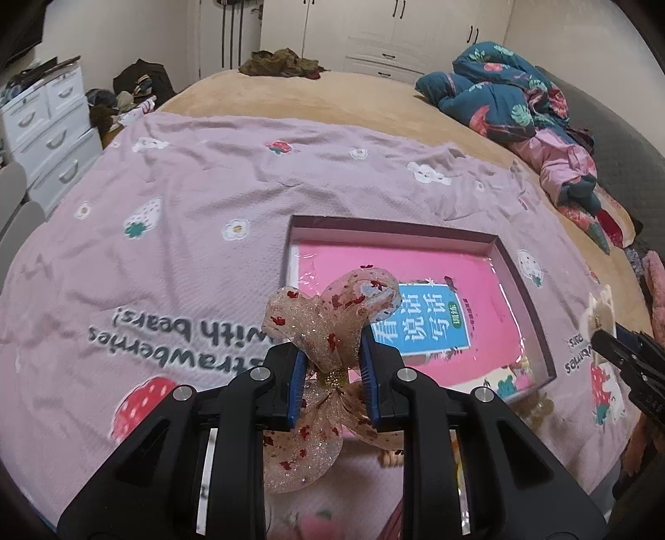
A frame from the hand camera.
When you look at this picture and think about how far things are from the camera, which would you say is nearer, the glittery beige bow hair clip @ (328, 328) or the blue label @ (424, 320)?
the glittery beige bow hair clip
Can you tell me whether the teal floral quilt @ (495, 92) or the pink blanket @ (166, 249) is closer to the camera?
the pink blanket
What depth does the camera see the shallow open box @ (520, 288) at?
0.277 m
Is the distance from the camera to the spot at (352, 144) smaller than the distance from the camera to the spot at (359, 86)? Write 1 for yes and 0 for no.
1
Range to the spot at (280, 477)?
0.085 m
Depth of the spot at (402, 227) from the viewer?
0.308 m
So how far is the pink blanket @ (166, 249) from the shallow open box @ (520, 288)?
0.453 m
